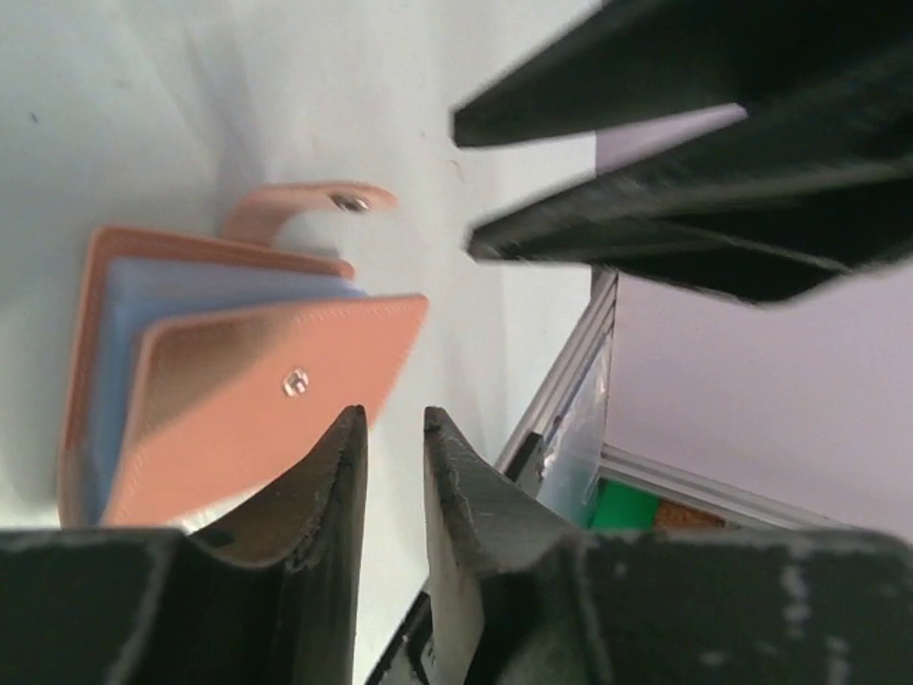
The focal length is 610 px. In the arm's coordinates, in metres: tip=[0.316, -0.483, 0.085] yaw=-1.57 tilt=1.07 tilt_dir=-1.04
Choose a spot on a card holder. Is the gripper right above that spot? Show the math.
Card holder: pixel (234, 341)
Where the gripper would land: (271, 378)
Offset right in the picture ≈ -0.012 m
Offset up in the picture ≈ 0.016 m
Picture right, in the arm's axes = (cos(yaw), sin(yaw)) = (cos(-1.57), sin(-1.57)) = (0.001, -1.000)
Picture up, in the arm's axes = (-sin(yaw), cos(yaw)) = (1.000, 0.001)
Move = offset right × picture right + offset up × picture up = -0.012 × (0.001, -1.000) + 0.016 × (1.000, 0.001) = (0.016, 0.012) m
Target = tip + move = (0.316, -0.483) + (0.016, 0.012) = (0.332, -0.471) m
Distance to move = √(0.016² + 0.012²) = 0.02000 m
Lined up (within 0.02 m)? 0.02000 ≥ 0.02, so no
